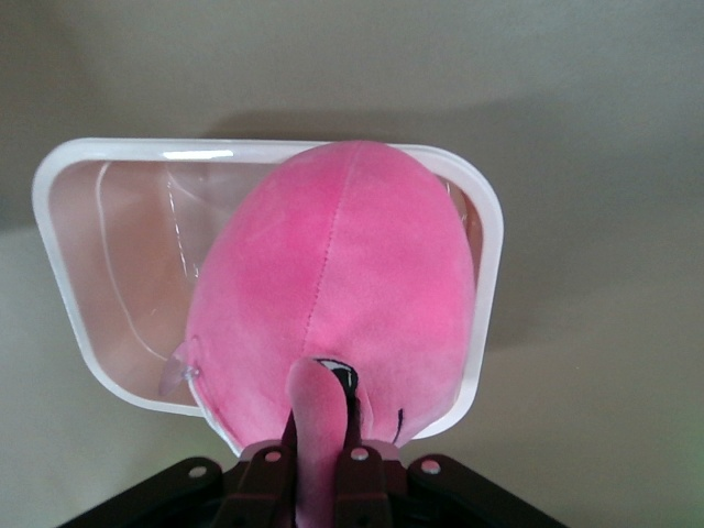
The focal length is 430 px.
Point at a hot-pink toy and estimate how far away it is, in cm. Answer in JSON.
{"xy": [336, 279], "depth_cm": 17.4}
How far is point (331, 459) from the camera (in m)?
0.118
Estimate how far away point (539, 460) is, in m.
0.529
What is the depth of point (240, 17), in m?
0.354
